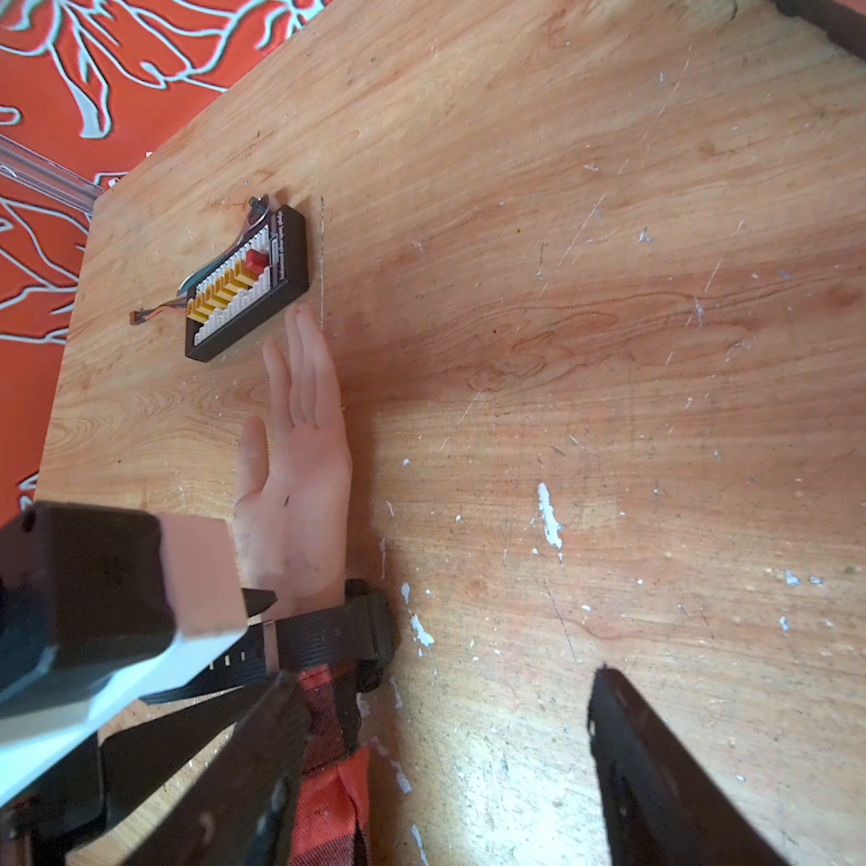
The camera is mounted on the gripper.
gripper aim correction toward the plaid sleeve	50 mm left and 143 mm down
approach-axis distance from fingertips to the plaid sleeve	48 mm
